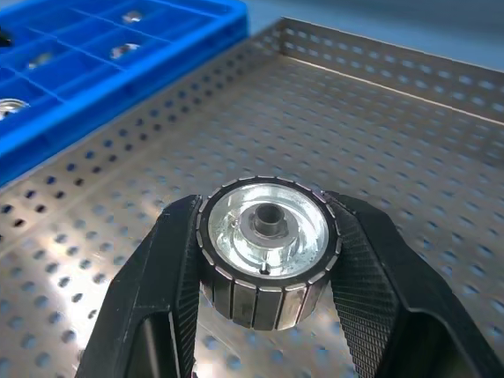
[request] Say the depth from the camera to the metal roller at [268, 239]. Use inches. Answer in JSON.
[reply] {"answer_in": 3.2}
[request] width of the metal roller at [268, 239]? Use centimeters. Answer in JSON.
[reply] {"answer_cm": 3.1}
